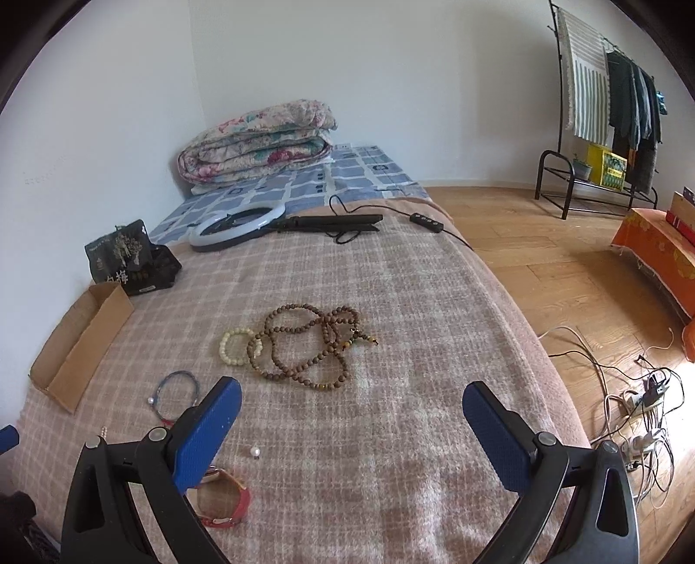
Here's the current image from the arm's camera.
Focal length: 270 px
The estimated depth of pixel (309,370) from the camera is 27cm.
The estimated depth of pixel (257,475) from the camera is 19cm.
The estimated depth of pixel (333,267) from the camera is 41cm.
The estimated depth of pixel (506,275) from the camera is 86cm.
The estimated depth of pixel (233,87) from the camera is 109cm.
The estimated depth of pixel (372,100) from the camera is 124cm.
